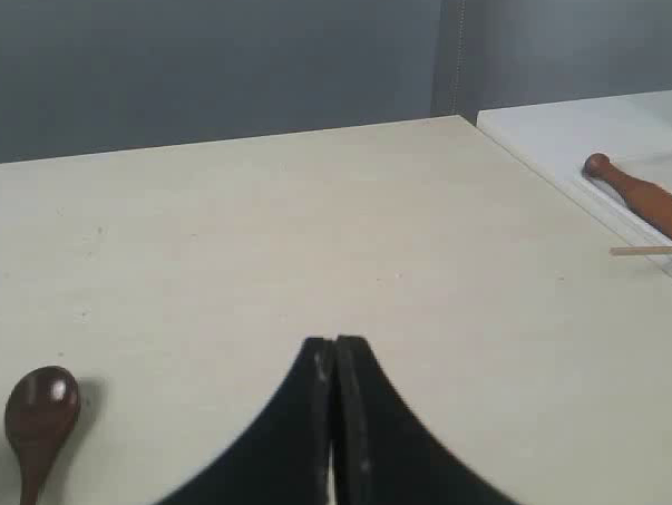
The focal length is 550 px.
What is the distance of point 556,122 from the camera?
68.4 cm

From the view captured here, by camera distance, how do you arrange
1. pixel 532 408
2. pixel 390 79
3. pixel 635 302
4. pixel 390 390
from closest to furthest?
pixel 390 390, pixel 532 408, pixel 635 302, pixel 390 79

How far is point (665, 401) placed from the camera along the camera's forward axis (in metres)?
0.338

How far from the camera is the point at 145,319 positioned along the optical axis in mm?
404

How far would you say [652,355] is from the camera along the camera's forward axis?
1.212 feet

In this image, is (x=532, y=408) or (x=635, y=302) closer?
(x=532, y=408)

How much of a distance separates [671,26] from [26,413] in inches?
49.88

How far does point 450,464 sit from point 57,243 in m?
0.490

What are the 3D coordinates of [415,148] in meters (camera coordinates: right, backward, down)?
(0.094, -0.647, -0.123)

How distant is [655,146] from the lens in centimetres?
62.2

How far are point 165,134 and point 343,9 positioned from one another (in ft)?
1.162

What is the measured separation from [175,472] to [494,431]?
178 mm

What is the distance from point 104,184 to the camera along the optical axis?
57.7 centimetres

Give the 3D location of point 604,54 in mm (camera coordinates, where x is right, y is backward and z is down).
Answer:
(529, -1075, -392)

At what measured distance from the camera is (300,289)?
1.408ft

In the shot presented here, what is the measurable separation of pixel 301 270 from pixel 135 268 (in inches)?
5.37

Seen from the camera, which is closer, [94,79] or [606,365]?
[606,365]

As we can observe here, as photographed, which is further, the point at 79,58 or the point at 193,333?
the point at 79,58

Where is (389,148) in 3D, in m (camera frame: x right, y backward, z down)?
(0.064, -0.647, -0.123)

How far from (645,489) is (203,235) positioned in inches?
14.67

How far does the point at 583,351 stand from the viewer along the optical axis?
37.3cm

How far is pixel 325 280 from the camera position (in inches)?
17.25

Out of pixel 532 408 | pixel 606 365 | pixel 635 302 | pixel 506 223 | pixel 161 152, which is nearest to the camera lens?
pixel 532 408
